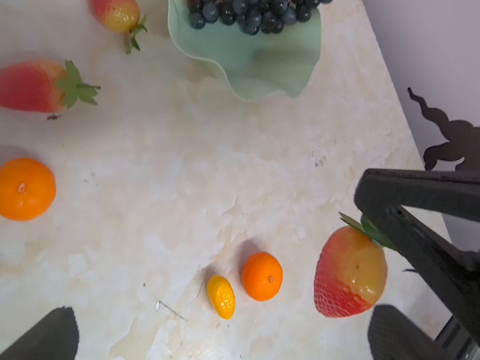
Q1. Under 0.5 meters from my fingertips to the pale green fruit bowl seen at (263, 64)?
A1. Yes.

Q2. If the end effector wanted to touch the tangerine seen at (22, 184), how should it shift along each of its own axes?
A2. Left 13.8 centimeters, then down 3.2 centimeters, then forward 12.6 centimeters.

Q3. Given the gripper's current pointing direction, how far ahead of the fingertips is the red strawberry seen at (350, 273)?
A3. 5.0 centimeters.

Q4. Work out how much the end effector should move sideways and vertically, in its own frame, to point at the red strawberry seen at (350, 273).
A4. Right 6.6 centimeters, then down 3.3 centimeters.

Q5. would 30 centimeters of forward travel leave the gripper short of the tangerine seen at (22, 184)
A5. No.

